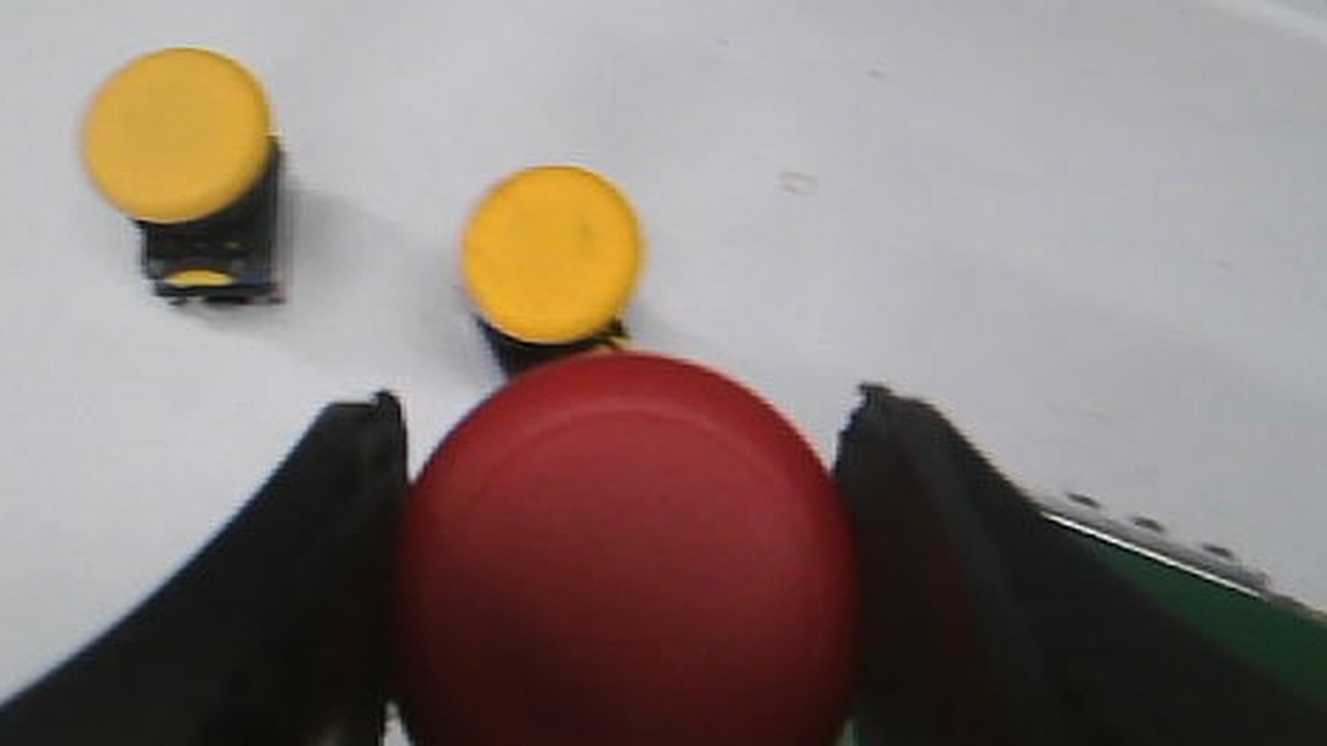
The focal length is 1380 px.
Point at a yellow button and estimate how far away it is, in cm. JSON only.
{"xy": [179, 120], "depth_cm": 28.4}
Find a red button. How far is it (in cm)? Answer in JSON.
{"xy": [625, 552], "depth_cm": 10.8}
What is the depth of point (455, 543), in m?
0.110
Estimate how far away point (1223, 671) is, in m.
0.078
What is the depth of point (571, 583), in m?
0.108
